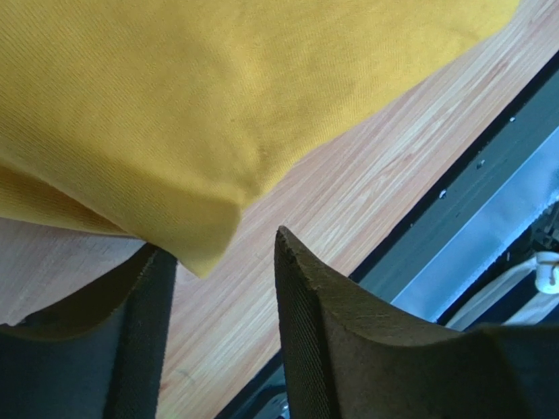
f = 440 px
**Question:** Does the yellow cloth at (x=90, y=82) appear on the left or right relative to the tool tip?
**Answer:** left

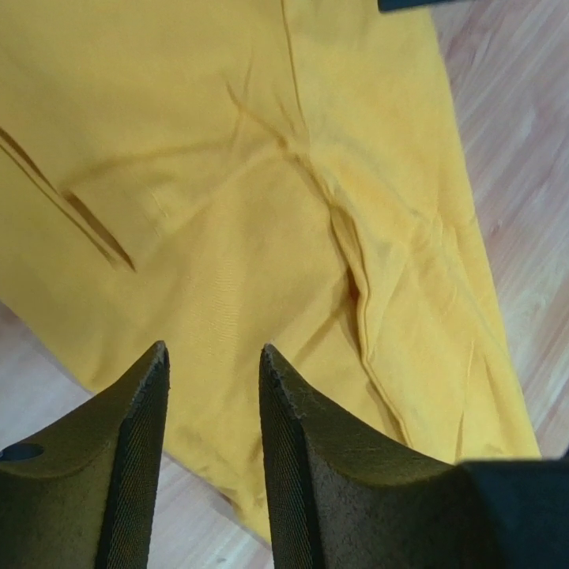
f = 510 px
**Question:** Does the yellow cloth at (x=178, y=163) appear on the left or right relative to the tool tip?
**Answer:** left

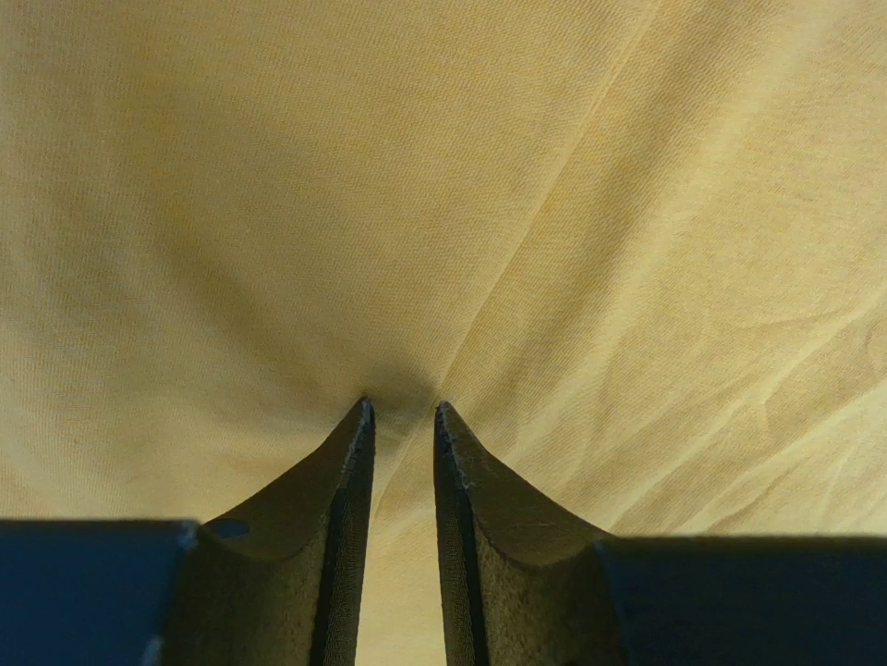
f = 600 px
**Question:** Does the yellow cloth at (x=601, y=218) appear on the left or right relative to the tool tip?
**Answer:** right

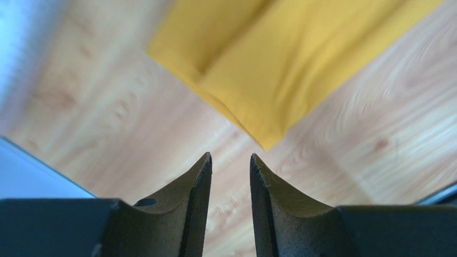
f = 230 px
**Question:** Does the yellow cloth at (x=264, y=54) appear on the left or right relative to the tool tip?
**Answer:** right

